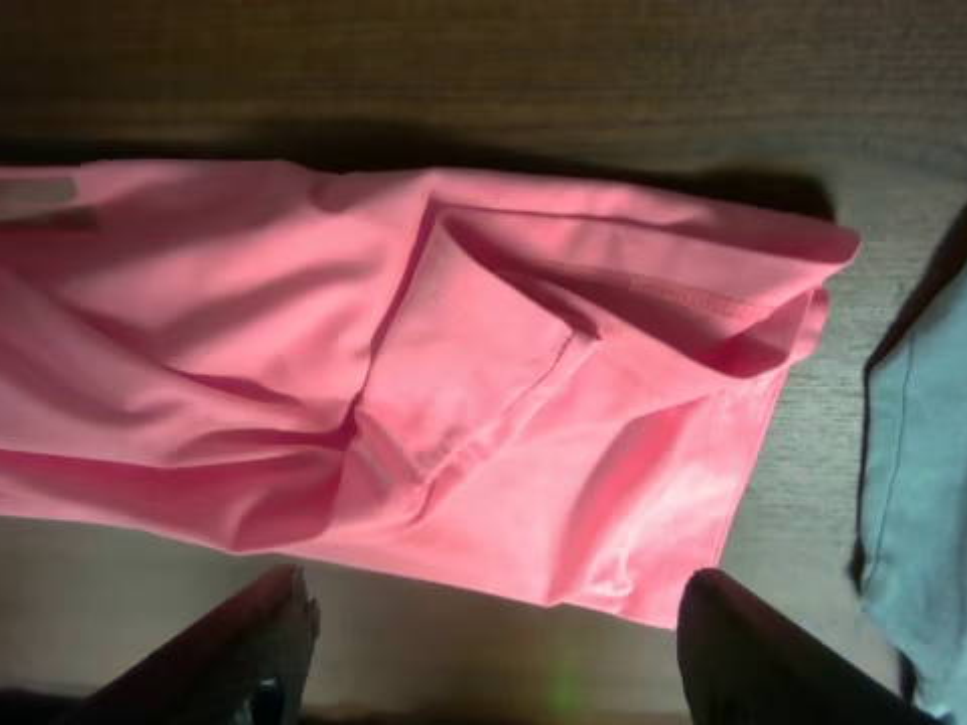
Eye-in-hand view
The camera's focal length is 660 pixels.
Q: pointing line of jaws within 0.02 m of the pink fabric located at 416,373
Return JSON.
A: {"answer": false}
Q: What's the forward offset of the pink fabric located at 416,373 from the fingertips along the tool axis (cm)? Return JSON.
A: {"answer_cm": 11.8}
